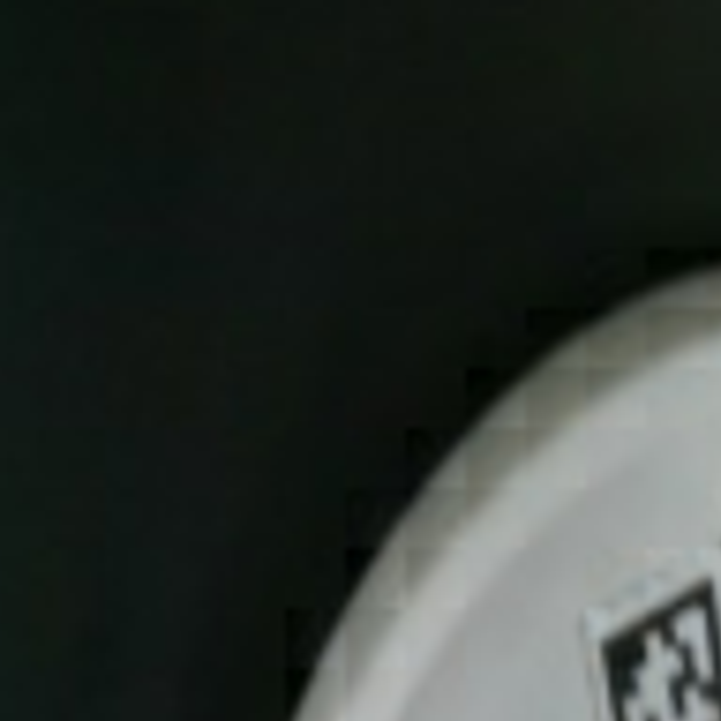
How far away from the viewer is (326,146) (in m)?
0.18

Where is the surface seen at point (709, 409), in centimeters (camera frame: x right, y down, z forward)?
(5.6, 0.4, 18.6)

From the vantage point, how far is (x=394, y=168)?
184mm

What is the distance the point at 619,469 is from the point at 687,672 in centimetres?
2.5

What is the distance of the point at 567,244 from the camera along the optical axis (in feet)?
0.61

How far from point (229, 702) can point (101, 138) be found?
55mm

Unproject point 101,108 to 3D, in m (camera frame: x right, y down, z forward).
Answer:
(-0.038, -0.021, 0.180)

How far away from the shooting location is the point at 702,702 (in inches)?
7.76

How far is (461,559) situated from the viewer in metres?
0.18

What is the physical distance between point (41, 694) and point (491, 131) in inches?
3.43

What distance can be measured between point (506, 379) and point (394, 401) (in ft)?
0.06

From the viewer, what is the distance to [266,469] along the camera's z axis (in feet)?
0.62

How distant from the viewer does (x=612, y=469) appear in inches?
7.46

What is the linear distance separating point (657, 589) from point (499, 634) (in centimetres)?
2.7

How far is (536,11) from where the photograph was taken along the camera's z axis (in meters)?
0.18

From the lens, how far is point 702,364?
18.0 cm

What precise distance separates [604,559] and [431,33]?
0.06 meters

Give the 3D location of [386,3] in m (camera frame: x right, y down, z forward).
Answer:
(0.004, -0.030, 0.180)
